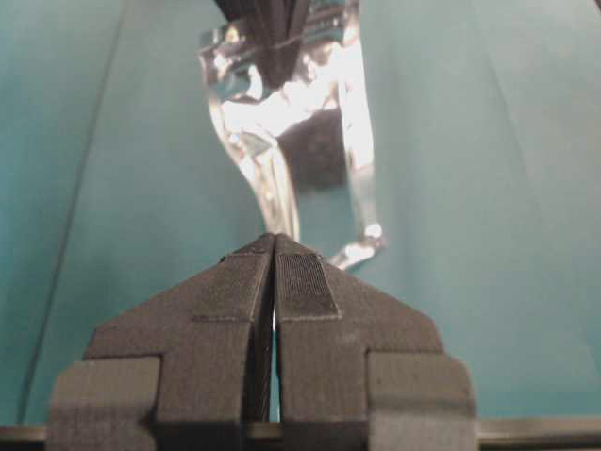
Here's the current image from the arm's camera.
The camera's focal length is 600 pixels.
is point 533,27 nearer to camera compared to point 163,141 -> Nope
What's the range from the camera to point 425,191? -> 454 millimeters
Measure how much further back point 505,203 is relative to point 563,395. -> 79 millimeters
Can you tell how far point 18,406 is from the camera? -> 360 millimeters
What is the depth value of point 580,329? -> 392 millimeters
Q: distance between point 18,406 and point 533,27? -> 522 millimeters
